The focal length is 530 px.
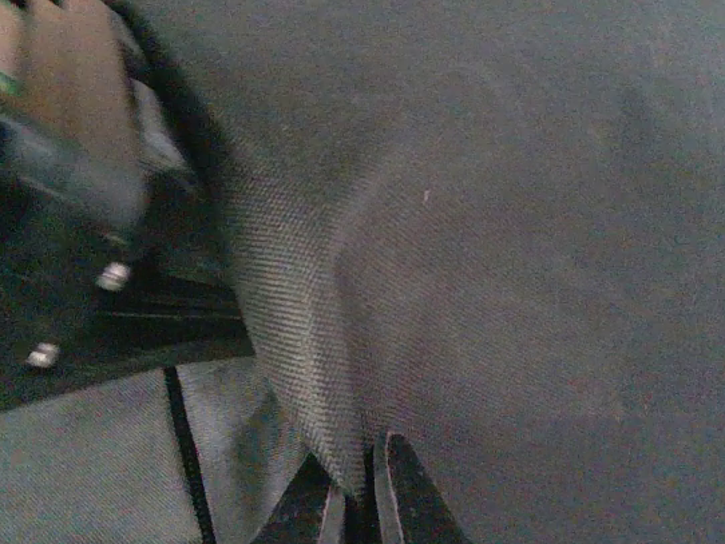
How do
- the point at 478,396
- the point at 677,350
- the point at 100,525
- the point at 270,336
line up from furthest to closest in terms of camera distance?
the point at 677,350 > the point at 478,396 > the point at 100,525 > the point at 270,336

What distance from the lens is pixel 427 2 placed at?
0.233 meters

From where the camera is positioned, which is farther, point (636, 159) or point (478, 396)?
point (636, 159)

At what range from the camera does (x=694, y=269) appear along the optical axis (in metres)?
0.234

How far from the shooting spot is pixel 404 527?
0.205 ft

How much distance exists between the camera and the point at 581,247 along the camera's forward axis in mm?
217

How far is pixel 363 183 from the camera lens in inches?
6.64

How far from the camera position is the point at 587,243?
0.219 m

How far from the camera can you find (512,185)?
21.4 centimetres

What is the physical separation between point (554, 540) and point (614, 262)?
113mm

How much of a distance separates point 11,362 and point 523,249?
0.567 ft

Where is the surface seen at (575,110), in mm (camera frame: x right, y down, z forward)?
(97, -74, 239)

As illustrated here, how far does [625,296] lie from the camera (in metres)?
0.217

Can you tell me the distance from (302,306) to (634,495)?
163mm

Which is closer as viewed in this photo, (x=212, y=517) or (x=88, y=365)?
(x=88, y=365)

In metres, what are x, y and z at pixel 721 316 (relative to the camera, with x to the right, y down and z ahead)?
(0.159, 0.020, 0.232)

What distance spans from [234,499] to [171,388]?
35 mm
